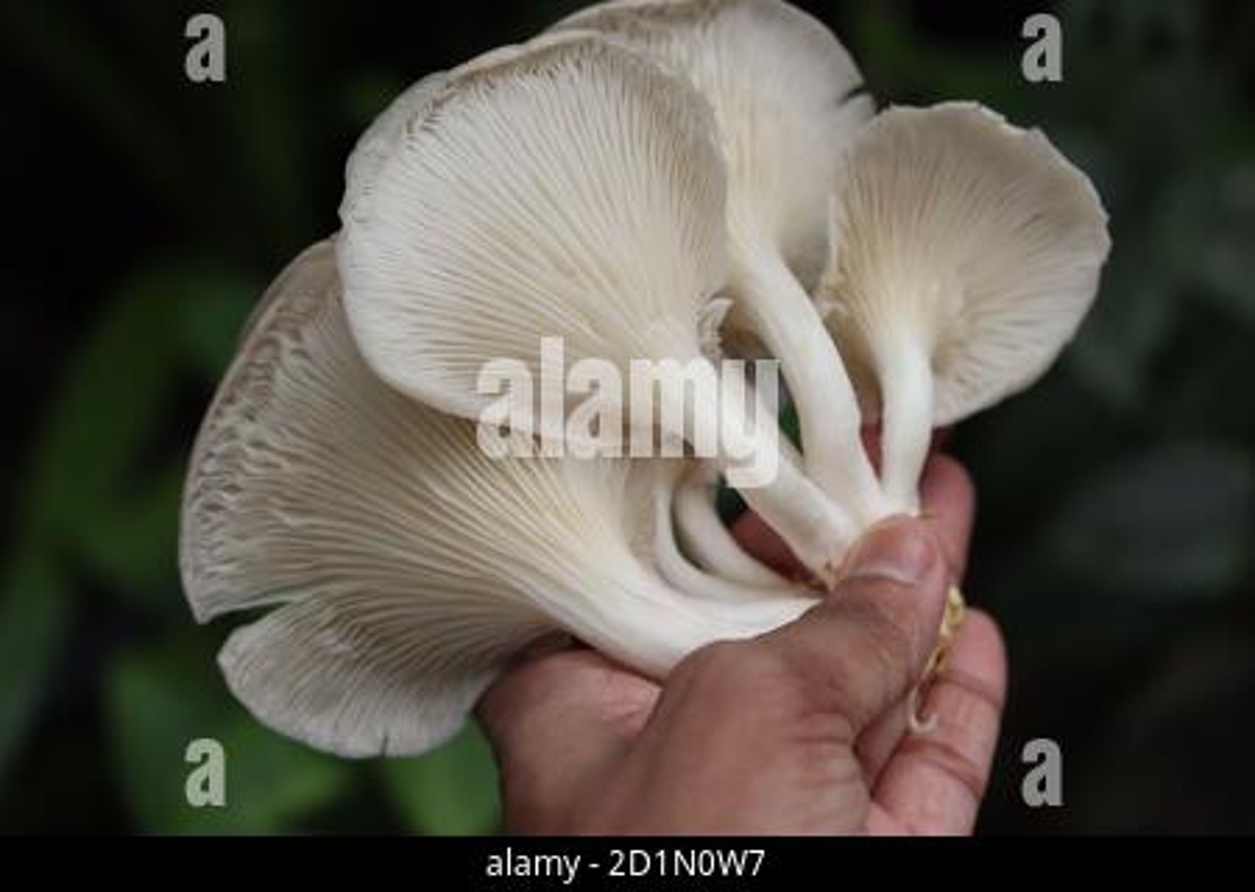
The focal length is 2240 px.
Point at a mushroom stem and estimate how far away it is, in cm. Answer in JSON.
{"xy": [812, 383], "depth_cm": 48.5}
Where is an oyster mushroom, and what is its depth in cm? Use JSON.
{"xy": [402, 544], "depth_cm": 47.0}
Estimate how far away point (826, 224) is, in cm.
51.4
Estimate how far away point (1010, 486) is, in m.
0.682
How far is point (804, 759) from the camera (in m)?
0.429
